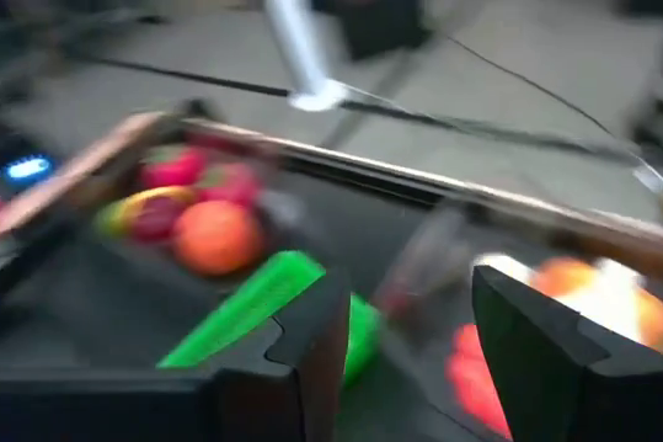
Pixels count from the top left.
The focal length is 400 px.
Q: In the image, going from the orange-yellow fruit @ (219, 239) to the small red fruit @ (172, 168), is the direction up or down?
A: up
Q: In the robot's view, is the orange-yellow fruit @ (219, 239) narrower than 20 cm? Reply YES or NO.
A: YES
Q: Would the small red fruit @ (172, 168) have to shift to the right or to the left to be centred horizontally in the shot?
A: right
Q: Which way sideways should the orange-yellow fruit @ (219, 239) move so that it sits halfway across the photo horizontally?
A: right
